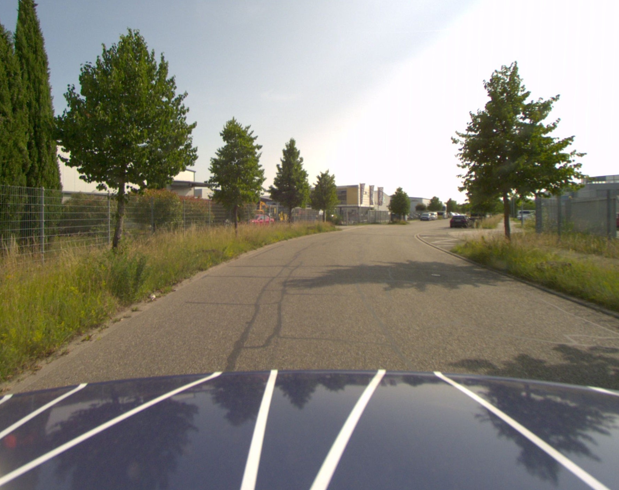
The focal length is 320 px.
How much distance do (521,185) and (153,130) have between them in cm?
913

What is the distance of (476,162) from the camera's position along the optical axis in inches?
420

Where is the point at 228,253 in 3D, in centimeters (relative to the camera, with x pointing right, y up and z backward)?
(-284, -28, -1084)

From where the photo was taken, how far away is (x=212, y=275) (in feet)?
28.2

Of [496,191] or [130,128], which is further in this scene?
[496,191]

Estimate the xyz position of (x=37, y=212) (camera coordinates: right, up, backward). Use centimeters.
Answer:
(-744, 86, -788)

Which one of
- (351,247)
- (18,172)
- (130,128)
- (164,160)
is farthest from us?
(351,247)

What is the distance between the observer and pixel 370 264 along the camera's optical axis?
1014 cm

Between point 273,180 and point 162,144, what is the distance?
48.4 ft

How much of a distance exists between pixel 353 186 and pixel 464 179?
61.7 m

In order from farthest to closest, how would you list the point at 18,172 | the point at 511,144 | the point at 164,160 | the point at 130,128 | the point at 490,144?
the point at 511,144 → the point at 490,144 → the point at 18,172 → the point at 164,160 → the point at 130,128

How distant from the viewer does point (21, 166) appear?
714 centimetres

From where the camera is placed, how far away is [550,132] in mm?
8588

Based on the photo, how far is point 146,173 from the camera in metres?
6.34

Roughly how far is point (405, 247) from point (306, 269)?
7.60m

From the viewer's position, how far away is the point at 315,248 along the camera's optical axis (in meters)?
14.5

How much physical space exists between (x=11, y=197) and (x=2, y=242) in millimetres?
1096

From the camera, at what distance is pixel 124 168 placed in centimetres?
607

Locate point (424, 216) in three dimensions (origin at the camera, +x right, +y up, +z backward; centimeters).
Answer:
(2340, 612, -6878)

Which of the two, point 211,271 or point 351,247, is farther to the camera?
point 351,247

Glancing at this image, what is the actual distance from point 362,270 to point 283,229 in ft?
36.3

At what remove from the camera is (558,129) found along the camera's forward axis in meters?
9.36

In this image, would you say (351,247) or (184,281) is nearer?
(184,281)
